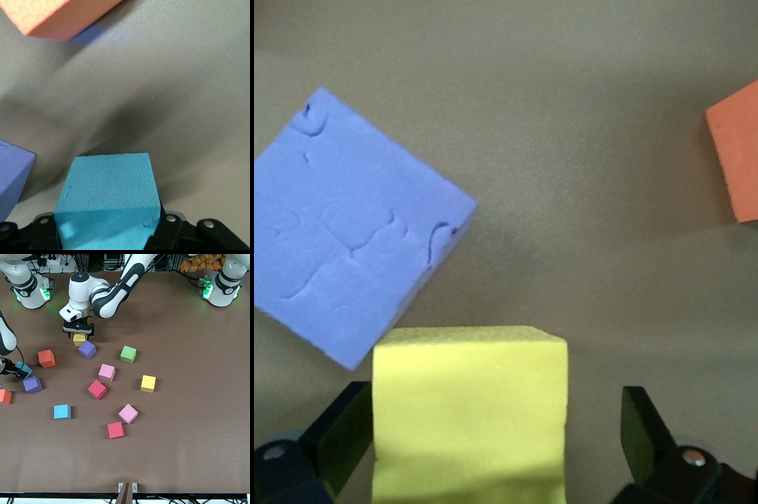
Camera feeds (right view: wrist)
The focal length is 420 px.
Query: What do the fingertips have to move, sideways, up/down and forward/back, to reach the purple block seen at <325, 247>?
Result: The fingertips need to go 4.6 cm left, 6.6 cm up and 4.0 cm back.
